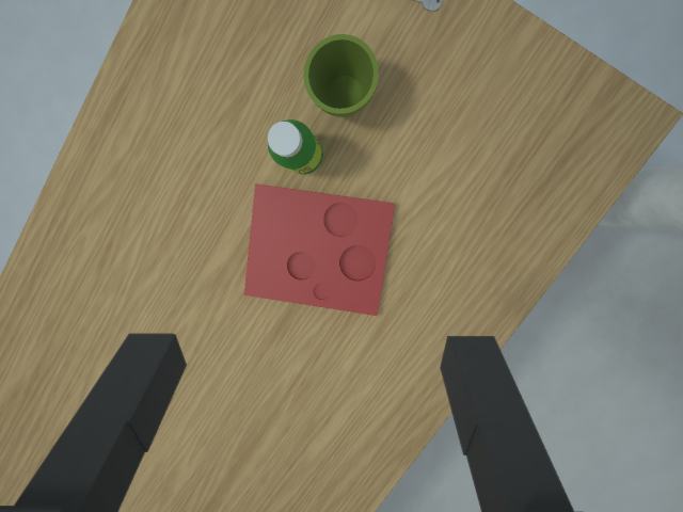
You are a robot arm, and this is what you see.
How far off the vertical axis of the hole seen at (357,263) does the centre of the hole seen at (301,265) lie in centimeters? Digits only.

7

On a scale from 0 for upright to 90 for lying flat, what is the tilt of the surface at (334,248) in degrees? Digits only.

90

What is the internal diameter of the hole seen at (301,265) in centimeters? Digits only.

3

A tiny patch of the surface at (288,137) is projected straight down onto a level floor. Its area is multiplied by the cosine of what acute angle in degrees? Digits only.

0

